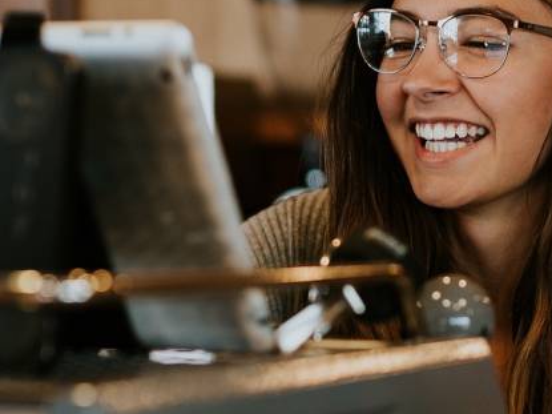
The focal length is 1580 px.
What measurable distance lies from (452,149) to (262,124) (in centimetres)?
136

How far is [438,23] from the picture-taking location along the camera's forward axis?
1.32 meters

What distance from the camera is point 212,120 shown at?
2524mm

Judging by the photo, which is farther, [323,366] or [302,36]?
[302,36]

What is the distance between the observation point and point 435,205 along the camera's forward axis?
1.37 metres

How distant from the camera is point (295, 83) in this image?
2.80 meters

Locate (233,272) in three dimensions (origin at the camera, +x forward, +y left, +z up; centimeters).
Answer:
(66, 2, -3)

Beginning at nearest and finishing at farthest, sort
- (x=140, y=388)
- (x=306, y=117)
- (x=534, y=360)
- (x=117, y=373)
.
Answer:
(x=140, y=388) → (x=117, y=373) → (x=534, y=360) → (x=306, y=117)

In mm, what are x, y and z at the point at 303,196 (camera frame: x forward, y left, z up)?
(1583, -28, 11)

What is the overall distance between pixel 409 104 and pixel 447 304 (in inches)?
24.5

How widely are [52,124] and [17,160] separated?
0.02m

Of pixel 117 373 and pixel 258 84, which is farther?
pixel 258 84

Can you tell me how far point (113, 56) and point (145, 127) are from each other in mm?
34

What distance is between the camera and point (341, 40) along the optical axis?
1601 mm

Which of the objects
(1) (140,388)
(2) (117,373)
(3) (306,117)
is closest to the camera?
(1) (140,388)

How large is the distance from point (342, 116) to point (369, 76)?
45mm

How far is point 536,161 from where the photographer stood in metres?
1.39

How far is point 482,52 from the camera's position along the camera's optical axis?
1.33 metres

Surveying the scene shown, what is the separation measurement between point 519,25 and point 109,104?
0.67 meters

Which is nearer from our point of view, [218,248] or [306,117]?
[218,248]

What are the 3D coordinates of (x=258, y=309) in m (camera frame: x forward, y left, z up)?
(0.73, 0.01, -0.05)

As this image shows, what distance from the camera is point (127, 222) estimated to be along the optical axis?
0.73 meters

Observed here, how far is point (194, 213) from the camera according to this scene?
2.37 feet
